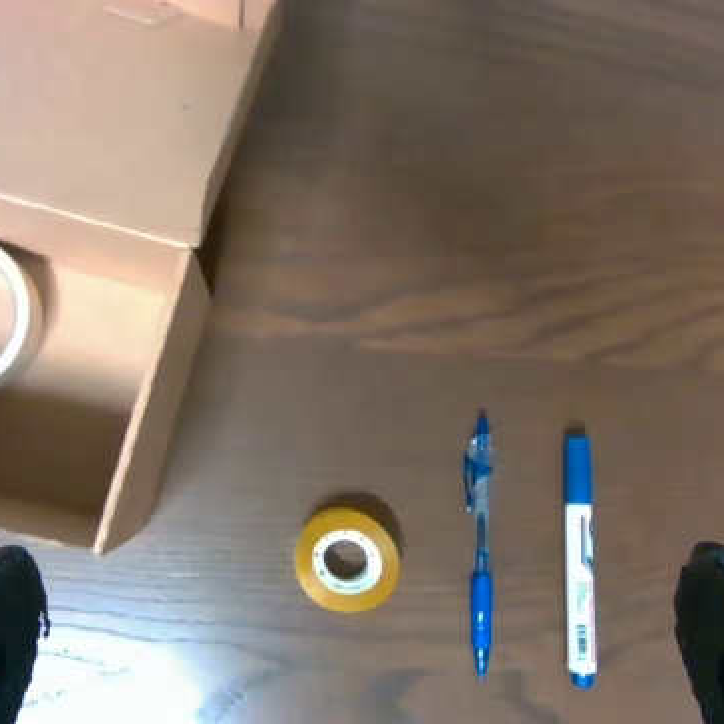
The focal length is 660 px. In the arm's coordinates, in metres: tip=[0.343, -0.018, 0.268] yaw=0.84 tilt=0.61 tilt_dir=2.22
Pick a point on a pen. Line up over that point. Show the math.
Pen: at (477, 461)
Going straight down, the gripper lands at: (291, 501)
Gap right in the picture ~ 0.107 m
Gap up in the picture ~ 0.023 m
Picture right, in the arm's axes = (cos(yaw), sin(yaw)) = (cos(0.84), sin(0.84)) = (0.667, 0.745)
Picture up, in the arm's axes = (-sin(yaw), cos(yaw)) = (-0.745, 0.667)
Move = gap right * picture right + gap up * picture up = 0.107 * (0.667, 0.745) + 0.023 * (-0.745, 0.667) = (0.054, 0.095) m
Goal = tip + move = (0.343, -0.018) + (0.054, 0.095) = (0.397, 0.077) m
Length of the move = sqrt(0.054**2 + 0.095**2) = 0.109 m
Already lined up (within 0.02 m)? 0.109 >= 0.02, so no
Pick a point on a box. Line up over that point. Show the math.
Box: at (31, 461)
Going straight down, the gripper lands at: (291, 501)
Gap right in the picture ~ -0.142 m
Gap up in the picture ~ 0.022 m
Picture right, in the arm's axes = (cos(yaw), sin(yaw)) = (cos(0.84), sin(0.84)) = (0.667, 0.745)
Picture up, in the arm's axes = (-sin(yaw), cos(yaw)) = (-0.745, 0.667)
Move = gap right * picture right + gap up * picture up = -0.142 * (0.667, 0.745) + 0.022 * (-0.745, 0.667) = (-0.111, -0.091) m
Goal = tip + move = (0.343, -0.018) + (-0.111, -0.091) = (0.232, -0.109) m
Length of the move = sqrt((-0.111)**2 + (-0.091)**2) = 0.144 m
Already lined up (within 0.02 m)? 0.144 >= 0.02, so no
